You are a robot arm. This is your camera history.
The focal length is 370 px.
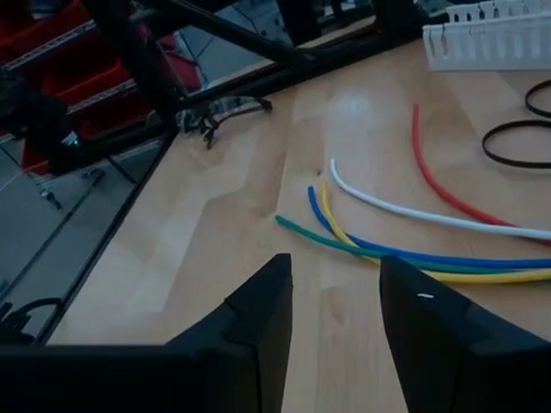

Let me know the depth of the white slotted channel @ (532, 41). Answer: 30 cm
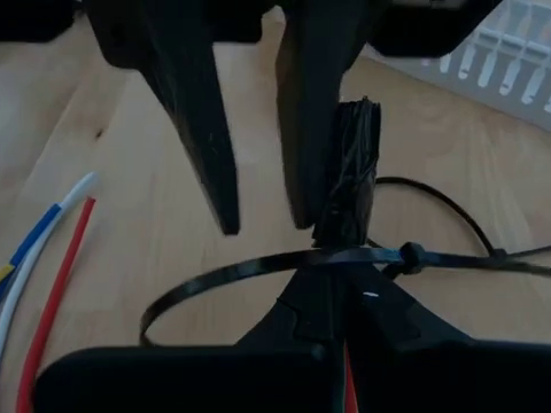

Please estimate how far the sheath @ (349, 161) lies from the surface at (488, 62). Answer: 18 cm
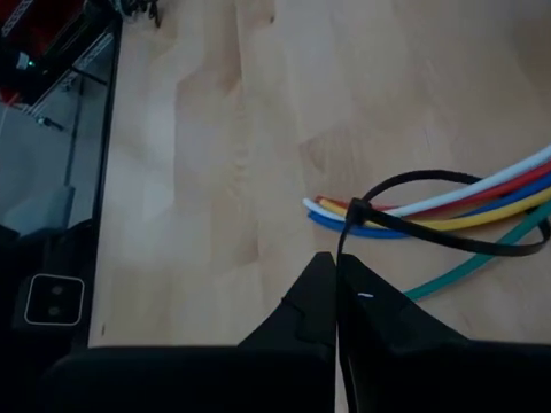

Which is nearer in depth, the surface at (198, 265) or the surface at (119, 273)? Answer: The surface at (198, 265)
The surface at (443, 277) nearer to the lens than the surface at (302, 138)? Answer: Yes
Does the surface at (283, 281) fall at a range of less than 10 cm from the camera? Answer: No
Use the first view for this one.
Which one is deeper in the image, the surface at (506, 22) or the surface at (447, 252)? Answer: The surface at (506, 22)
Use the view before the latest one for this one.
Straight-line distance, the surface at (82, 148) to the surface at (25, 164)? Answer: 4 cm
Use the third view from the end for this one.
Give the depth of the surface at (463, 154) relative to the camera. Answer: 28 cm
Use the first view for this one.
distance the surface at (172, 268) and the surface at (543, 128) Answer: 31 cm
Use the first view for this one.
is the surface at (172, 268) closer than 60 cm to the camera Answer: Yes
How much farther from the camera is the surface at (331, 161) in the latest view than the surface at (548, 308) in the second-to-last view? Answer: 6 cm
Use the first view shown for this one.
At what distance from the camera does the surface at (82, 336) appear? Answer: 31 cm
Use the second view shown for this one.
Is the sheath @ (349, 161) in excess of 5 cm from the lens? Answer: Yes
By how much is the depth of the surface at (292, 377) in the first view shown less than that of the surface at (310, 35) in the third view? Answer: 7 cm
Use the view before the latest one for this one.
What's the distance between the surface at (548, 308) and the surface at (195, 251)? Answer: 18 cm
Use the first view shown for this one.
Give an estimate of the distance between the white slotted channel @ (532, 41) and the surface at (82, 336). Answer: 45 cm
